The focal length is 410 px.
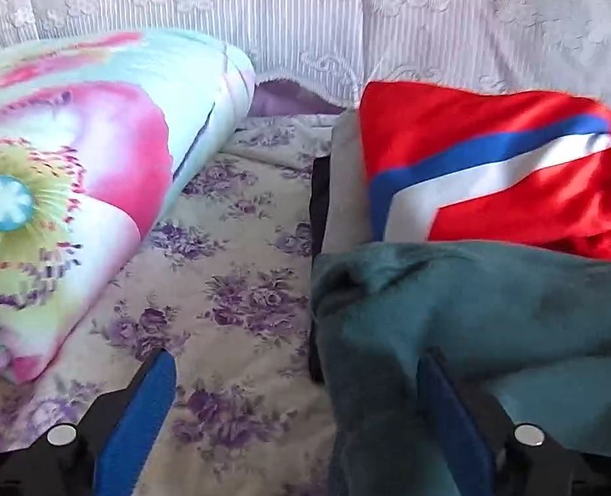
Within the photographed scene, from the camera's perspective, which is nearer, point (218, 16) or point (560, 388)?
point (560, 388)

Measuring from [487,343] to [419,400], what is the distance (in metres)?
0.03

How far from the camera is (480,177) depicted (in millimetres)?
211

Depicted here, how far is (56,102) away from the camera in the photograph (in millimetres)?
218

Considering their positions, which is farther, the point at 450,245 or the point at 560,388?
the point at 450,245

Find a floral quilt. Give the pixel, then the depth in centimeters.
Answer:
(23, 188), 16.2 centimeters

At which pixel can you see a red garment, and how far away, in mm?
(518,162), 213 mm

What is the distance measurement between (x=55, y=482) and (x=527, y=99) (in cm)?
30.6

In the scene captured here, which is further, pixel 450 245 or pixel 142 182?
pixel 142 182

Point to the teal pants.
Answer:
[531, 347]

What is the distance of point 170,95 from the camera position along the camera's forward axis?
0.29 m

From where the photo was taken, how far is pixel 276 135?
46.7 cm

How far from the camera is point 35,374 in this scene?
165 millimetres

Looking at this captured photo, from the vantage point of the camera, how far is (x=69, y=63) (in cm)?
29.1

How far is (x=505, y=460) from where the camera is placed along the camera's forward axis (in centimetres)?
6.5

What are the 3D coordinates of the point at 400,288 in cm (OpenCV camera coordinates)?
(3.1, 1.3, 12.8)

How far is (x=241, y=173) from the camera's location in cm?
39.6

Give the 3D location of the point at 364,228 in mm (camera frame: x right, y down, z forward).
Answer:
(34, -11, 231)

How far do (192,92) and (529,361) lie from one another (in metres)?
0.32

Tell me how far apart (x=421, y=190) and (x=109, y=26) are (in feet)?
1.55
